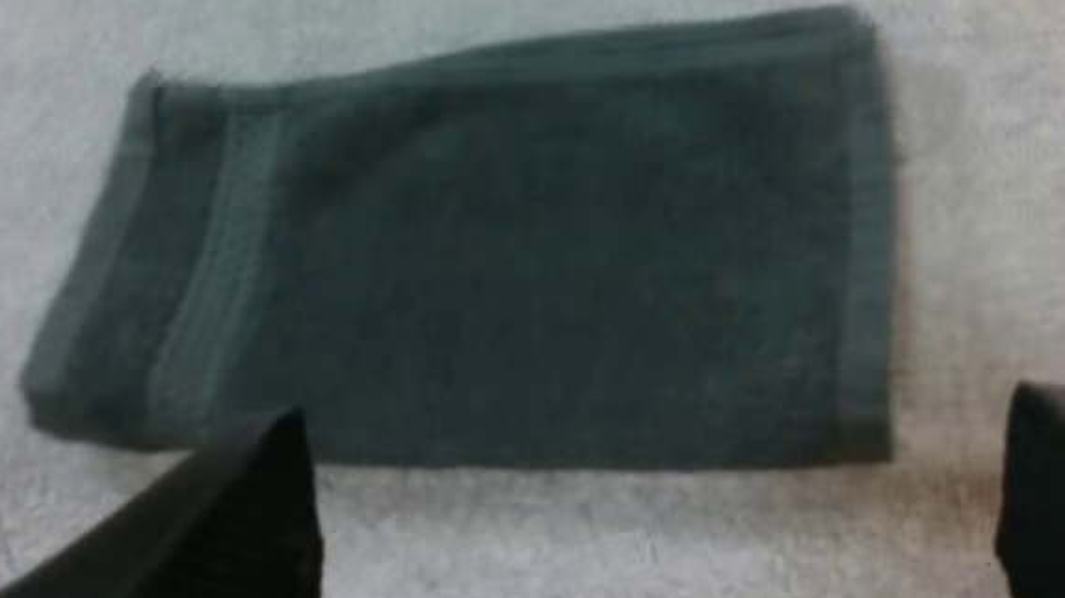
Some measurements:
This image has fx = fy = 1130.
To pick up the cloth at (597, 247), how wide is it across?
14.6cm
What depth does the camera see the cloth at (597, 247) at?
37.5cm
